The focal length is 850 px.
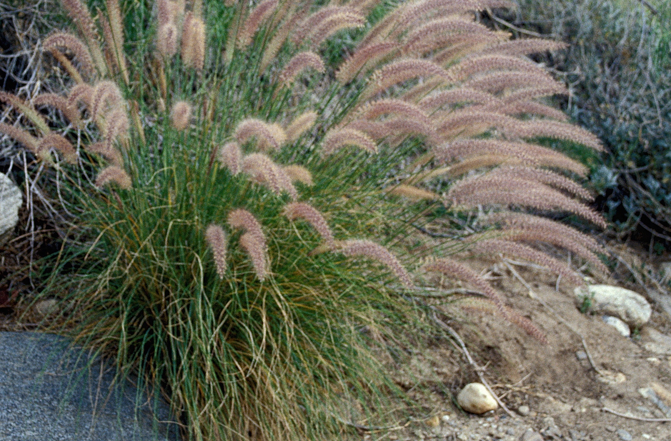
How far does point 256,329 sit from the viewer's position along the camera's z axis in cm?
286

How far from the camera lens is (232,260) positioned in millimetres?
2850

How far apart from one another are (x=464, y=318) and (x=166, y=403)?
1.47m

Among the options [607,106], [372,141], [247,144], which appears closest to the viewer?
[372,141]

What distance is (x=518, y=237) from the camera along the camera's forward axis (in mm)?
3179

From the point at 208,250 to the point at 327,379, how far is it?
2.07ft

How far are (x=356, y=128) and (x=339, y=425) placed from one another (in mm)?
1082

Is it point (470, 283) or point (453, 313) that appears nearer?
point (470, 283)

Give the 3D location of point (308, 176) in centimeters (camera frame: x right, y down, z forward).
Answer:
(-8, -13, 260)

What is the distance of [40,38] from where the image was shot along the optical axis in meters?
3.71

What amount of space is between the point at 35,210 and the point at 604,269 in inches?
89.9

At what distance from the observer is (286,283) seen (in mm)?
2903

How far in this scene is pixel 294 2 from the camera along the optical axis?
304 centimetres

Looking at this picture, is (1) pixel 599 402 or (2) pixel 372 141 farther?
(1) pixel 599 402

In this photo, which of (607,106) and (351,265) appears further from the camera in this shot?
(607,106)

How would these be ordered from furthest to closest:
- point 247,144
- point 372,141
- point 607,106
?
point 607,106, point 247,144, point 372,141

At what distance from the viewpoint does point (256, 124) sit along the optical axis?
96.7 inches

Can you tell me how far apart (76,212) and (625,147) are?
2.95 meters

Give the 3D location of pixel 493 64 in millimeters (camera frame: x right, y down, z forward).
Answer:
(555, -552, 3043)

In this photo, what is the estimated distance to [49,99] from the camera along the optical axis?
2.82m

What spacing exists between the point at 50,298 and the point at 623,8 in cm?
367

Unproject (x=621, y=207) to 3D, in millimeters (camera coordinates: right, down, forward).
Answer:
(1616, -77, 5007)

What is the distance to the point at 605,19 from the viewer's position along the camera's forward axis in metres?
5.12
